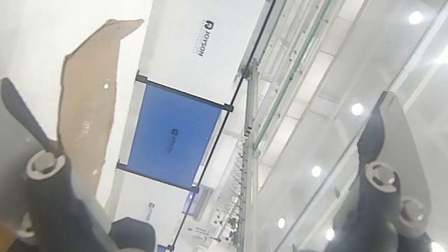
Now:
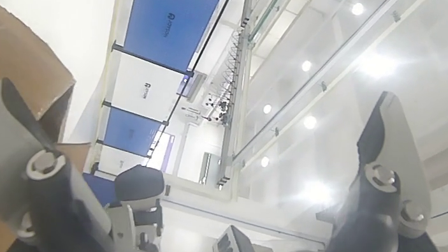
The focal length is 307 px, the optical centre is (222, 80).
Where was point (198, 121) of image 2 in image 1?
[207, 243]
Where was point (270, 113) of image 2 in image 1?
[285, 227]
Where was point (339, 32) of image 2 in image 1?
[344, 133]
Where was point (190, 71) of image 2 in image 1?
[195, 187]
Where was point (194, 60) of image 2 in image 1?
[199, 173]
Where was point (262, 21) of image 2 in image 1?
[265, 128]
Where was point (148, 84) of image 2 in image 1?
[151, 204]
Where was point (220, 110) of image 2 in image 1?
[230, 228]
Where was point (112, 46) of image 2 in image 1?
[117, 165]
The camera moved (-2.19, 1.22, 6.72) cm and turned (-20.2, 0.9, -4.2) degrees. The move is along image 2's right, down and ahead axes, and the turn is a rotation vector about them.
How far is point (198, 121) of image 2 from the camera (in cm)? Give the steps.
Same point in image 1: (207, 243)
Lens distortion: small
Corrected for the turn = (207, 243) rotated by (20.2, -0.9, 4.2) degrees = (197, 121)
Shift in x = 197 - 198 = -1 px, too small to triangulate
Depth by eye ≈ 750.5 cm
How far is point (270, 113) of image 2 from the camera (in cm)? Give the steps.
Same point in image 1: (285, 227)
Lens distortion: small
Corrected for the turn = (285, 227) rotated by (20.2, -0.9, 4.2) degrees = (268, 112)
Shift in x = 268 - 270 = -2 px, too small to triangulate
Depth by eye ≈ 698.2 cm
